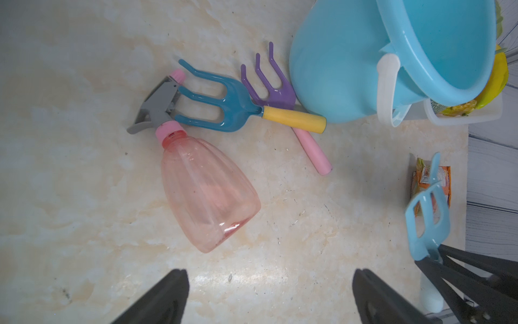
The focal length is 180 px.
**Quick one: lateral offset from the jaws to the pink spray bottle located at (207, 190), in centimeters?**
Taken left-right from the claw, the pink spray bottle located at (207, 190) is located 5.5 cm to the left.

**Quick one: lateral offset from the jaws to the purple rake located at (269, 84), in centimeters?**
Taken left-right from the claw, the purple rake located at (269, 84) is located 0.8 cm to the right.

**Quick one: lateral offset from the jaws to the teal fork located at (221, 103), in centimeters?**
Taken left-right from the claw, the teal fork located at (221, 103) is located 5.9 cm to the left.

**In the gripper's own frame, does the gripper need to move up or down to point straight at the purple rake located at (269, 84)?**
For pointing at the purple rake located at (269, 84), the required vertical shift in gripper coordinates is up.

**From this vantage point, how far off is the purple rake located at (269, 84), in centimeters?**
The camera depth at the purple rake located at (269, 84) is 28.3 cm.

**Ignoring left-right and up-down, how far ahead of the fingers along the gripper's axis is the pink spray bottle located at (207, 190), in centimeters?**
The pink spray bottle located at (207, 190) lies ahead of the gripper tips, along the gripper axis, by 8.5 cm.

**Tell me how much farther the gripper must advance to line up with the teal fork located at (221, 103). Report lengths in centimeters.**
To be level with the teal fork located at (221, 103), the gripper must still advance 19.8 cm.

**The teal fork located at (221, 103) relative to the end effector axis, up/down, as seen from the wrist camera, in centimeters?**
In the gripper frame, the vertical correction needed to align with the teal fork located at (221, 103) is 5.3 cm up.

